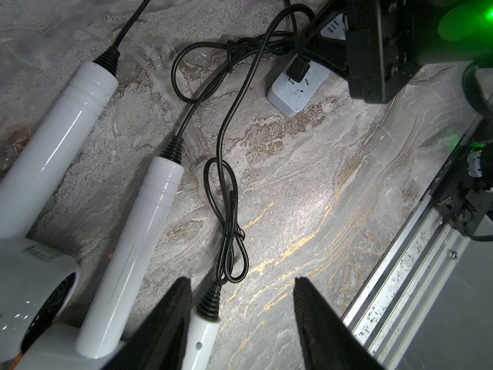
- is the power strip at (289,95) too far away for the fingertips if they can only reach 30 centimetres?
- no
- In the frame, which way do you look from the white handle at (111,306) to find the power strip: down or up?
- up
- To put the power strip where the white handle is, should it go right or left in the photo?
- left
